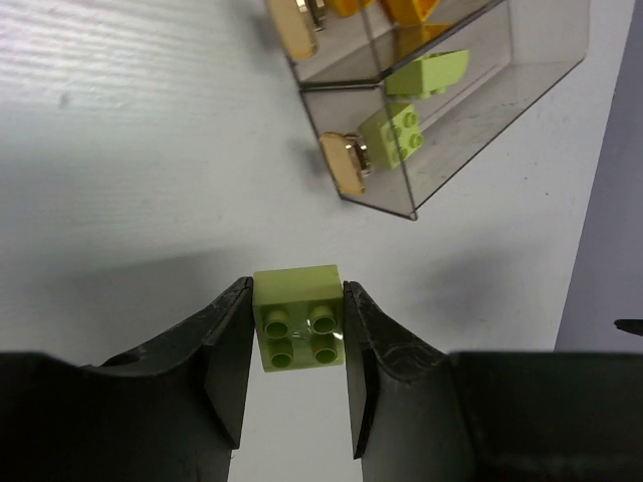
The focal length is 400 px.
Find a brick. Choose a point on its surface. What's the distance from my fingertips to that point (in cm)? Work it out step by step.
Where the fingertips would meet: at (299, 289), depth ≈ 14.9 cm
Brick: at (297, 326), depth ≈ 14.0 cm
Forward = object depth - fingertip depth = 14.0 - 14.9 = -0.9 cm
Right of the fingertips ≈ 0.0 cm
Down from the fingertips ≈ 1.2 cm
Total distance = √(forward² + right² + down²) = √((-0.9)² + 0.0² + 1.2²) = 1.5 cm
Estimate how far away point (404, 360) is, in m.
0.073
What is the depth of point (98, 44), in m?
0.168
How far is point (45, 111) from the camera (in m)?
0.164
